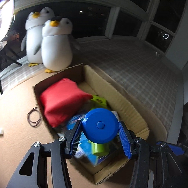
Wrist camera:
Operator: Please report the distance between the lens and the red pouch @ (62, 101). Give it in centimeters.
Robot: roughly 16.8 centimeters
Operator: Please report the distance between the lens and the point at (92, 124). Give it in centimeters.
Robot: roughly 10.6 centimeters
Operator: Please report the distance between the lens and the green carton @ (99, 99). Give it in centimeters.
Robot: roughly 22.6 centimeters
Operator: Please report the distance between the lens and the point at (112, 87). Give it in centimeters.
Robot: roughly 21.7 centimeters
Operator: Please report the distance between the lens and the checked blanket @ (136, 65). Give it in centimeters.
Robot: roughly 44.7 centimeters
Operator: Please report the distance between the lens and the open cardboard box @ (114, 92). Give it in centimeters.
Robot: roughly 21.7 centimeters
